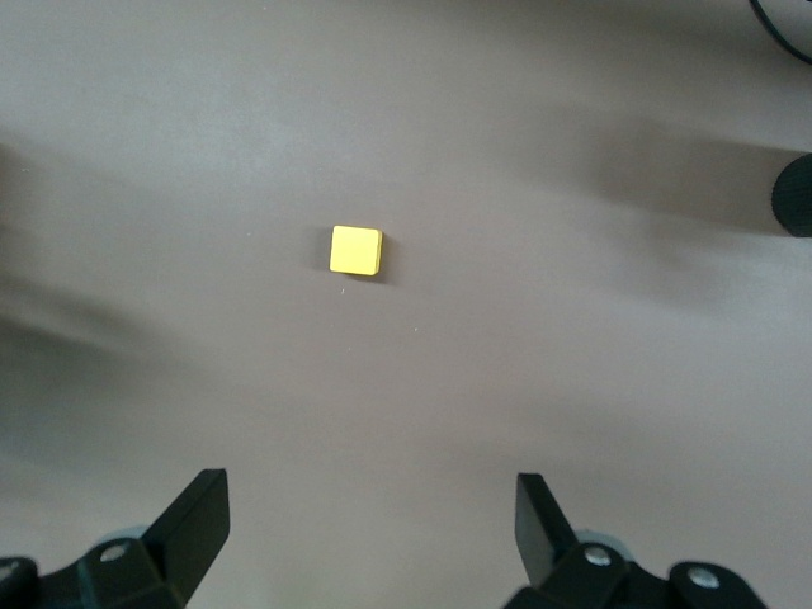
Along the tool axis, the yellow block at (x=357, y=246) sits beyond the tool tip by 15.0 in.
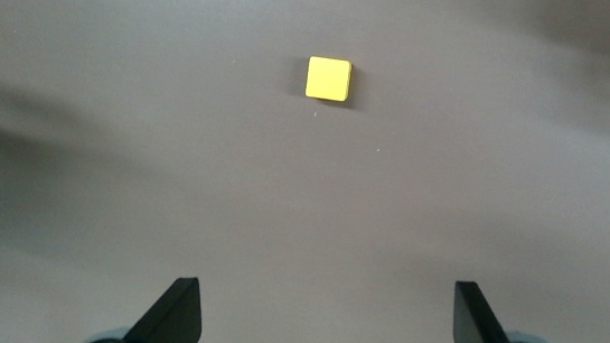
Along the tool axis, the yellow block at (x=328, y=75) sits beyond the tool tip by 15.1 in.
